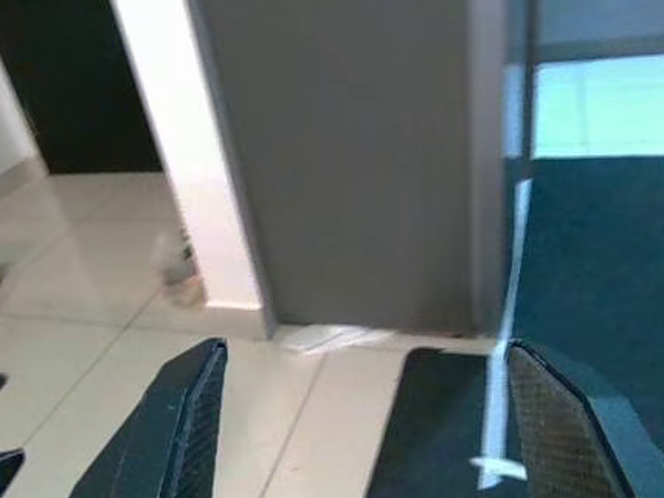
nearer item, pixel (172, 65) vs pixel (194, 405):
pixel (194, 405)
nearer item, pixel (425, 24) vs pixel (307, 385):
pixel (425, 24)
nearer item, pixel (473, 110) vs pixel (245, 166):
pixel (473, 110)
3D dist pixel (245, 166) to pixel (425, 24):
425 millimeters
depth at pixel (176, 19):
1067 millimeters
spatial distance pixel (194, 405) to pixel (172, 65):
1123 millimeters
